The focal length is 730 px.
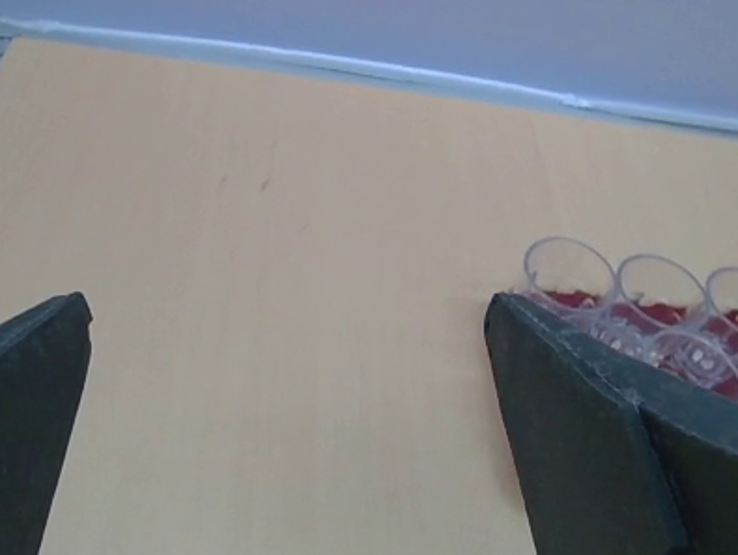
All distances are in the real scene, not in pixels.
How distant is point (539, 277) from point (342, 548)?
0.267 m

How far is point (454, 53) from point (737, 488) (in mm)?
708

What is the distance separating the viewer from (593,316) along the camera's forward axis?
20.53 inches

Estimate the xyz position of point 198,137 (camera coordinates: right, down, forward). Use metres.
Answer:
(-0.146, -0.120, 0.612)

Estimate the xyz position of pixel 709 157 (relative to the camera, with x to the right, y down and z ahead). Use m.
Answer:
(0.333, -0.118, 0.733)

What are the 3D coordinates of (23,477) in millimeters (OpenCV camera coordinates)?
(-56, 32, 116)

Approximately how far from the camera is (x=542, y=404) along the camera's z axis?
12.1 cm

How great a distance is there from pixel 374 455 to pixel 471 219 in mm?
232

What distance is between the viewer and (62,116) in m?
0.596

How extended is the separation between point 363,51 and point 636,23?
26.5 centimetres

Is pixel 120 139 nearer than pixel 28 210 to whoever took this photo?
No

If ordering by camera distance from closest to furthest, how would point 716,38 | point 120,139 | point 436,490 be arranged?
point 436,490, point 120,139, point 716,38

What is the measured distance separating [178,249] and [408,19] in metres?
0.336

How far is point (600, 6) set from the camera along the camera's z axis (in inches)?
27.26

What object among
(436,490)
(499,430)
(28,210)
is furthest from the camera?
(28,210)

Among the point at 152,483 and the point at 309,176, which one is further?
the point at 309,176

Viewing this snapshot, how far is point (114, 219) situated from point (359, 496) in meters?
0.271

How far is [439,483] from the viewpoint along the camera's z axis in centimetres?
46.1

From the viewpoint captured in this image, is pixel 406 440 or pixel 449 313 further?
pixel 449 313

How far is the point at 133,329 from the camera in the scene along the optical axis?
1.582ft

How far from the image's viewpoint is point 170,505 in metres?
0.417

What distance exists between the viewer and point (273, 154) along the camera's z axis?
61.6cm

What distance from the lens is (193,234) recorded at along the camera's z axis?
54.4 cm
